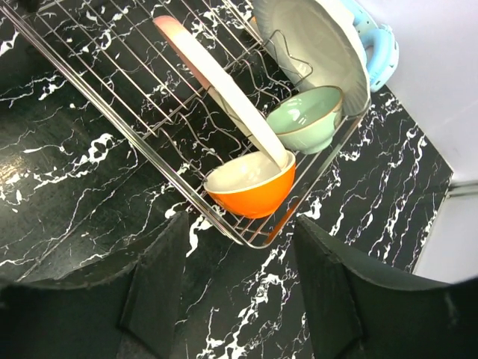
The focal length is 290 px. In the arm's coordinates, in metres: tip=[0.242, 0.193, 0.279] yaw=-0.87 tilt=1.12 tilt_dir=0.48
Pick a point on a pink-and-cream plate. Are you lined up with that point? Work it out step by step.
Pink-and-cream plate: pixel (223, 82)
Spot straight below the gripper: (159, 235)
Offset right in the picture ≈ 0.017 m
Offset up in the picture ≈ 0.118 m
Picture right, in the arm's axes = (cos(yaw), sin(yaw)) = (cos(-0.87), sin(-0.87)) = (0.645, -0.764)
Picture up, in the arm's axes = (-sin(yaw), cos(yaw)) = (0.764, 0.645)
Move = offset right * picture right + offset up * picture up = 0.017 * (0.645, -0.764) + 0.118 * (0.764, 0.645) = (0.101, 0.063) m
Goal = tip + move = (0.242, 0.193) + (0.101, 0.063) = (0.343, 0.256) m
Length of the move = sqrt(0.101^2 + 0.063^2) = 0.119 m
Lined up (within 0.02 m)? 0.119 >= 0.02, so no
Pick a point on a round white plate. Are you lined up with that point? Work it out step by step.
Round white plate: pixel (314, 45)
Spot straight below the gripper: (159, 235)
Offset right in the picture ≈ 0.172 m
Offset up in the picture ≈ 0.247 m
Picture right, in the arm's axes = (cos(yaw), sin(yaw)) = (cos(-0.87), sin(-0.87)) = (0.645, -0.764)
Picture up, in the arm's axes = (-sin(yaw), cos(yaw)) = (0.764, 0.645)
Move = offset right * picture right + offset up * picture up = 0.172 * (0.645, -0.764) + 0.247 * (0.764, 0.645) = (0.300, 0.028) m
Goal = tip + move = (0.242, 0.193) + (0.300, 0.028) = (0.542, 0.221) m
Length of the move = sqrt(0.300^2 + 0.028^2) = 0.301 m
Lined up (within 0.02 m)? 0.301 >= 0.02, so no
